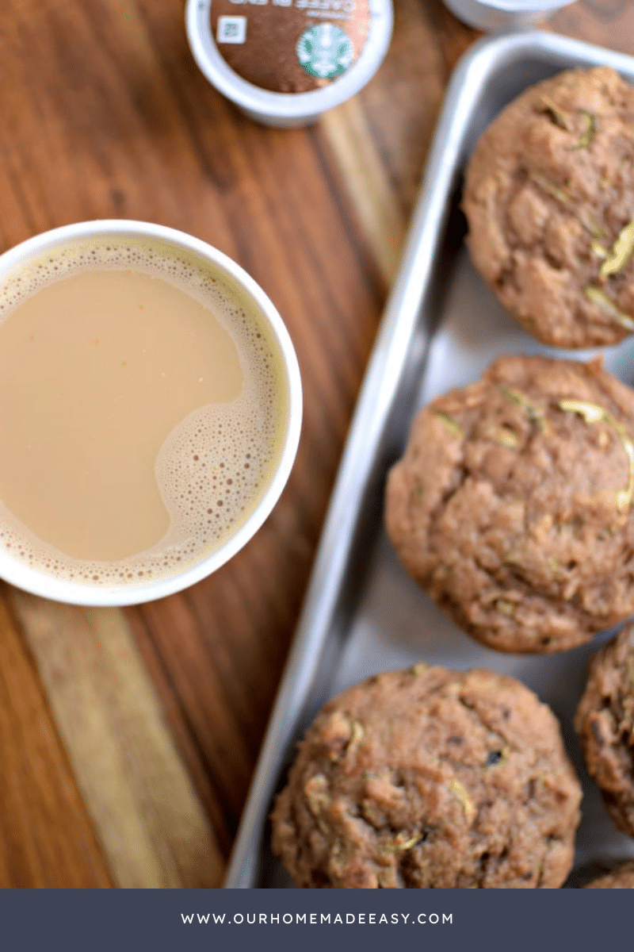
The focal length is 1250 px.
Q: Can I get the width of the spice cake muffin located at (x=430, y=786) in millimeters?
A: 71
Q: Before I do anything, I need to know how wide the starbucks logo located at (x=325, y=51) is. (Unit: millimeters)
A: 14
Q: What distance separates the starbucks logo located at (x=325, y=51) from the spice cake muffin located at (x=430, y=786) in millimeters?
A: 182
